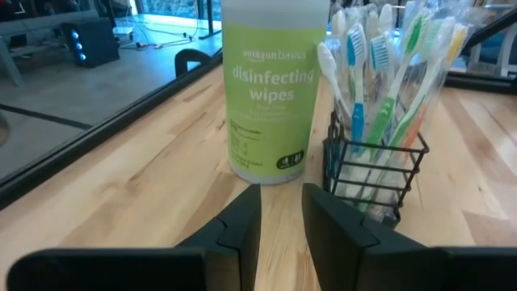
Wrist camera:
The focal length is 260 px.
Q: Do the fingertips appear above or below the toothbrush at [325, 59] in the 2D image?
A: In the 2D image, the fingertips are below the toothbrush at [325, 59].
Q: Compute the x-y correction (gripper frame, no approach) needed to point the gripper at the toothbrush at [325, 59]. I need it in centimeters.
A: It needs 4.9 centimeters right and 5.0 centimeters up.
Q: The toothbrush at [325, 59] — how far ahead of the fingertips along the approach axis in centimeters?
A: 15.4 centimeters ahead.
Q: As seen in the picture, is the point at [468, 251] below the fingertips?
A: Yes.
